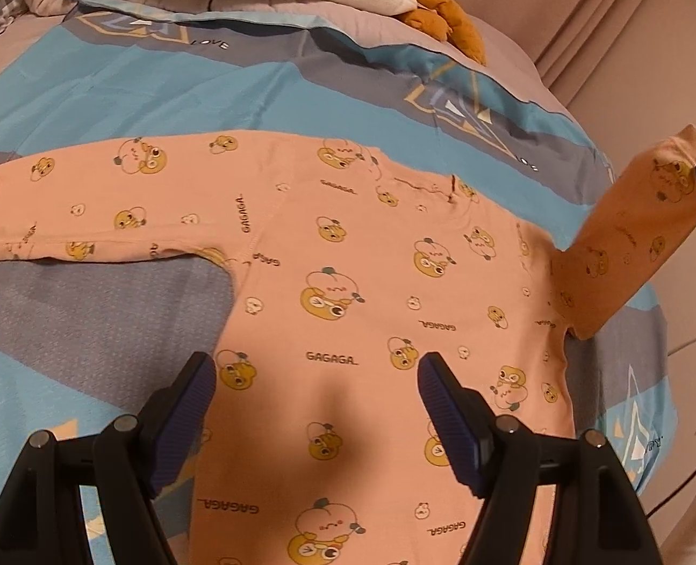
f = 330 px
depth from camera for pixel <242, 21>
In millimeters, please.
That's 385 mm.
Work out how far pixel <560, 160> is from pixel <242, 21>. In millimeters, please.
My estimate is 677 mm.
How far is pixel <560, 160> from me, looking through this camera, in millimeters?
Pixel <560, 160> sits about 572 mm away.
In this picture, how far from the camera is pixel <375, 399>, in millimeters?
Roughly 213 mm.
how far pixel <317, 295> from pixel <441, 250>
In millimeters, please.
That's roughly 142 mm.
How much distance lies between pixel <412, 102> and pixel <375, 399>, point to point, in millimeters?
Straight line: 440 mm.
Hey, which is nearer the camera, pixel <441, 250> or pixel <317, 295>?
It's pixel <317, 295>.
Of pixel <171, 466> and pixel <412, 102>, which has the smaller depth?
Pixel <171, 466> is nearer.
